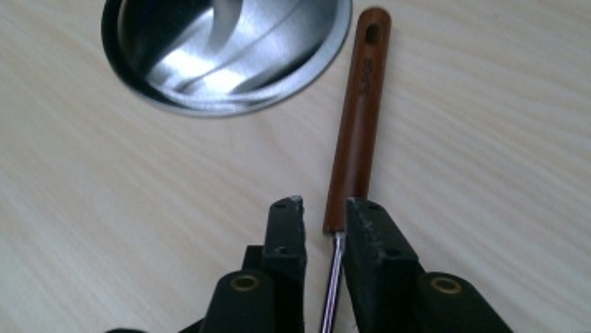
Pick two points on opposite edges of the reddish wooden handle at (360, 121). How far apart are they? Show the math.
Real span ≈ 1.6 cm
Opposite edges: (342, 119), (376, 124)
Span in pixels = √((376 − 342)² + (124 − 119)²) = 34 px
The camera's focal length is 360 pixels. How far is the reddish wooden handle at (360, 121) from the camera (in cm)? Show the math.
Depth = focal length × real span ÷ span in pixels = 360 × 1.6 ÷ 34 = 16.9 cm
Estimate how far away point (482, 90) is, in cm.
18.2
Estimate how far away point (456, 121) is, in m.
0.18
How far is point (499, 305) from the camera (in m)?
0.15
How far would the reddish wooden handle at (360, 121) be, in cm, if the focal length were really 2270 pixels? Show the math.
Depth = focal length × real span ÷ span in pixels = 2270 × 1.6 ÷ 34 = 106.8 cm
